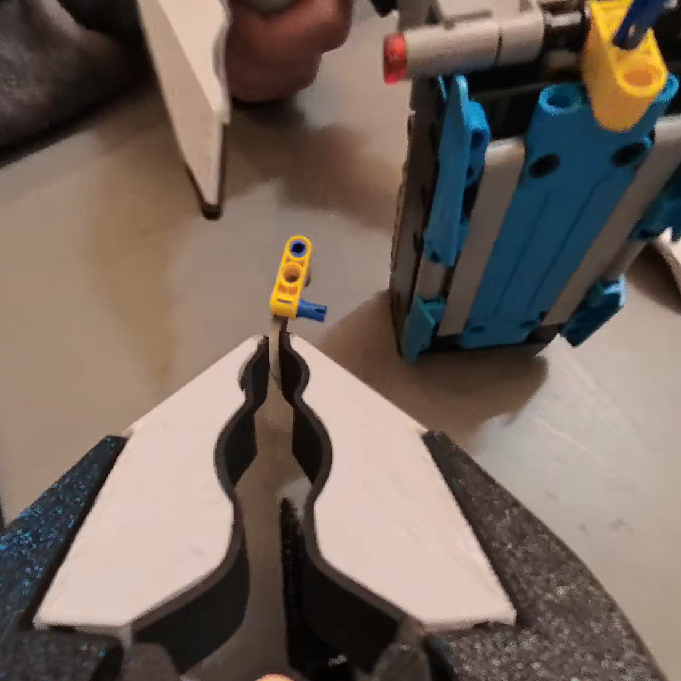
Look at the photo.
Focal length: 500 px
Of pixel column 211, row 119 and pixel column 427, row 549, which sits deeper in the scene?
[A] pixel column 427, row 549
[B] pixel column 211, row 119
B
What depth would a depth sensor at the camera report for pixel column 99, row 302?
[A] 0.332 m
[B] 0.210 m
B
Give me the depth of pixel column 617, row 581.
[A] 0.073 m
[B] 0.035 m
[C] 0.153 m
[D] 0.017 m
C
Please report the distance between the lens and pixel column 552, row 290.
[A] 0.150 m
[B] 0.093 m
A
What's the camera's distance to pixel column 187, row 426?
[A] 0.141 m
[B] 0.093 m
B
